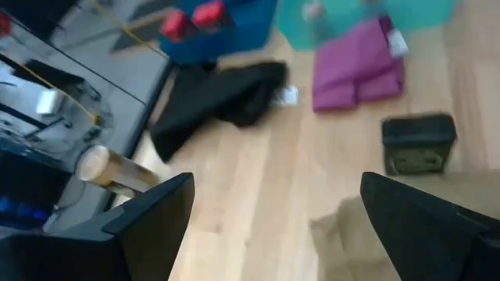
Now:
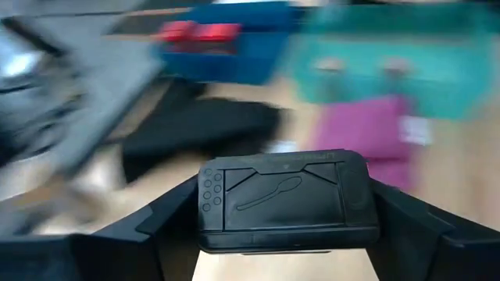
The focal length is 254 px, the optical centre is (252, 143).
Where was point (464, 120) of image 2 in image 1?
[447, 23]
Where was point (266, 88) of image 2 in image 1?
[268, 47]
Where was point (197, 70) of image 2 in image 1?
[201, 51]
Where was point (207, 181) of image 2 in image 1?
moved
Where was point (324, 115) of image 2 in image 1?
[317, 54]
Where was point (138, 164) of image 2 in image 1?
[174, 139]
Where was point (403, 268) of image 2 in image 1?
on the gripper
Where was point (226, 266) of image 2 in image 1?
[263, 195]
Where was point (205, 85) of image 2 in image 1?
[212, 63]
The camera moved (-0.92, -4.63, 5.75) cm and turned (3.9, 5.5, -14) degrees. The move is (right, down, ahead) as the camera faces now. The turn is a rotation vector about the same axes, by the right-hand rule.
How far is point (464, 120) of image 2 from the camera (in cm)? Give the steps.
Same point in image 1: (447, 23)
Lens distortion: small
With the camera's turn undone = (447, 23) rotated by (-3.9, -5.5, 14) degrees = (426, 93)
Shift in x = 426 - 464 = -38 px
Pixels from centre = 426 - 252 = 174 px
Depth = (focal length * move right - pixels from centre * move ahead) / shift = (254 * (-0.92) - 174 * 5.75) / (-38) = (-233.68 - 1000.5) / (-38) = -1234.18 / (-38) = 32.5 cm
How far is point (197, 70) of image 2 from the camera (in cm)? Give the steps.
Same point in image 1: (201, 51)
Lens distortion: small
With the camera's turn undone = (201, 51) rotated by (-3.9, -5.5, 14) degrees = (199, 56)
Shift in y = 56 - 70 = -14 px
Pixels from centre = 56 - 143 = -87 px
Depth = (focal length * move down - pixels from centre * move ahead) / shift = (254 * (-4.63) - (-87) * 5.75) / (-14) = (-1176.02 - (-500.25)) / (-14) = -675.77 / (-14) = 48.3 cm
